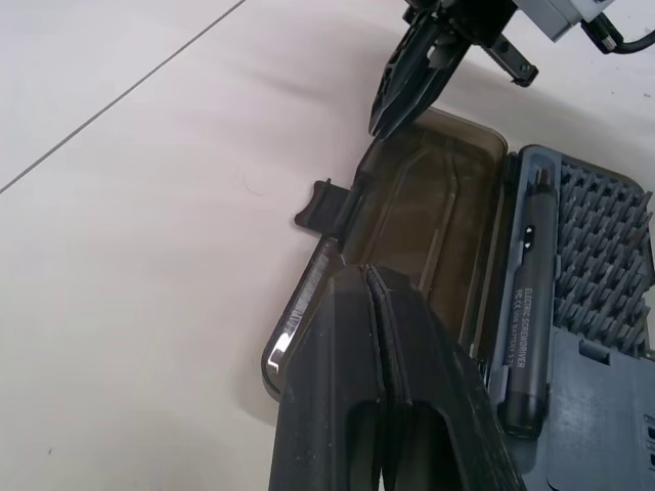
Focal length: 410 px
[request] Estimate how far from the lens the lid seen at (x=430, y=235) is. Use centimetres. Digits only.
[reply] 21.8
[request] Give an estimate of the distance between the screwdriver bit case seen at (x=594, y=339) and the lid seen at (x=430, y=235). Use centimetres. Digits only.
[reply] 9.1
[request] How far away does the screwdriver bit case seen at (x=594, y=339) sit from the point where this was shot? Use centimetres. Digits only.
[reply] 18.8
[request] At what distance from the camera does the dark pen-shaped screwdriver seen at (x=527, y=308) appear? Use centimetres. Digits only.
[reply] 18.1
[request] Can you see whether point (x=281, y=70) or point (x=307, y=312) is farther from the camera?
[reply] point (x=281, y=70)
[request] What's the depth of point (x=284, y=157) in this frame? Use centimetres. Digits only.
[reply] 24.8
